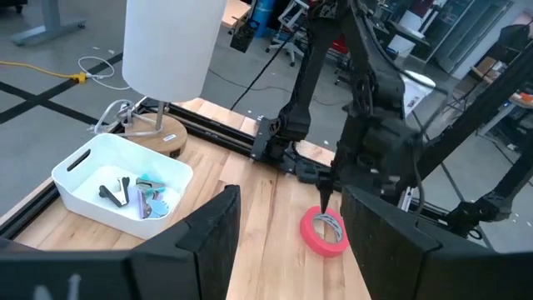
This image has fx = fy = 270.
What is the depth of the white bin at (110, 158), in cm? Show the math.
True size ≈ 15.4 cm
Edges: (101, 222), (134, 143)
Apparent size = sqrt((134 - 101)^2 + (222 - 143)^2) = 86 px
Distance from the camera = focal length * true size / apparent size = 270 * 15.4 / 86 = 48.3 cm
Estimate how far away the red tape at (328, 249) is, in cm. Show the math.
True size ≈ 11.4 cm
Edges: (306, 212), (343, 249)
Apparent size = sqrt((343 - 306)^2 + (249 - 212)^2) = 52 px
Distance from the camera = focal length * true size / apparent size = 270 * 11.4 / 52 = 59.2 cm
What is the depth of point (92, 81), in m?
2.076
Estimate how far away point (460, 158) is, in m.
3.546
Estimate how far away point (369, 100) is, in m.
0.402
